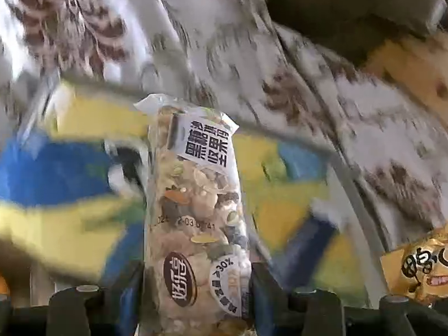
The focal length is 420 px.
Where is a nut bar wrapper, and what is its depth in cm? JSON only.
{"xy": [196, 256], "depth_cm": 13.9}
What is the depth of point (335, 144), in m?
0.59
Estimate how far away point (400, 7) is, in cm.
62.1
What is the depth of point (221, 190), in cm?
16.4
